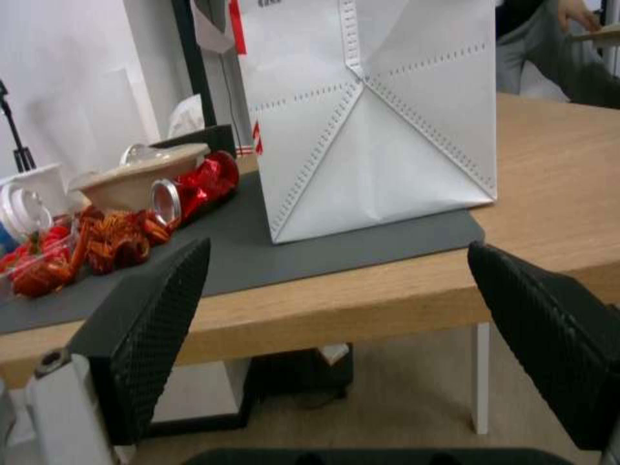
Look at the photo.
Estimate depth: the surface at (10, 371).
Options: 0.236 metres | 0.139 metres | 0.082 metres
0.236 metres
Estimate depth: the surface at (312, 92).
Options: 0.130 metres | 0.248 metres
0.248 metres
Estimate depth: the surface at (301, 303).
Options: 0.200 metres | 0.128 metres
0.200 metres
Estimate depth: the surface at (452, 131).
Options: 0.243 metres | 0.171 metres
0.243 metres
Estimate depth: the surface at (435, 155).
Options: 0.053 metres | 0.025 metres | 0.250 metres | 0.115 metres
0.250 metres
Estimate depth: the surface at (448, 336).
Options: 0.747 metres | 2.115 metres | 0.444 metres | 1.257 metres
1.257 metres
For this image, is the surface at (167, 193) less than 0.2 metres away from the camera?
Options: No | Yes
No
